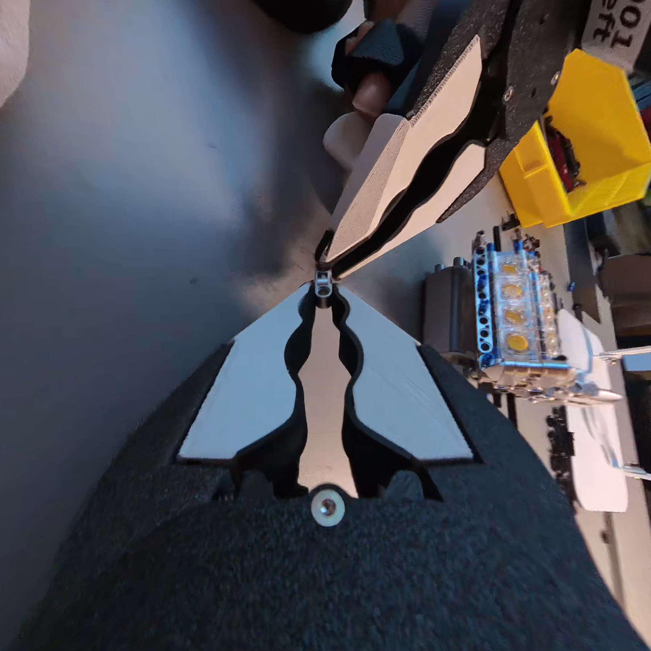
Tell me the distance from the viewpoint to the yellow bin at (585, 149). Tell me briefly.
The yellow bin at (585, 149) sits 18.8 inches from the camera.
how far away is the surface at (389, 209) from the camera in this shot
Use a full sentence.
The distance between the lens and the surface at (389, 209) is 5.2 inches.
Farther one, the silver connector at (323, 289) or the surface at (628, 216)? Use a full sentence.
Of the two, the silver connector at (323, 289) and the surface at (628, 216), the farther is the surface at (628, 216).
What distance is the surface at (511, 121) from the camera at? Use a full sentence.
The range from the camera to the surface at (511, 121) is 5.7 inches.
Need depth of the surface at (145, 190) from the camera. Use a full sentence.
In camera coordinates, the surface at (145, 190) has a depth of 5.0 inches.
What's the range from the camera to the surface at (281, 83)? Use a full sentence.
Relative to the camera, the surface at (281, 83) sits at a depth of 7.1 inches.
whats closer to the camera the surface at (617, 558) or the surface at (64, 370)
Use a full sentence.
Between the surface at (617, 558) and the surface at (64, 370), the one more in the foreground is the surface at (64, 370).
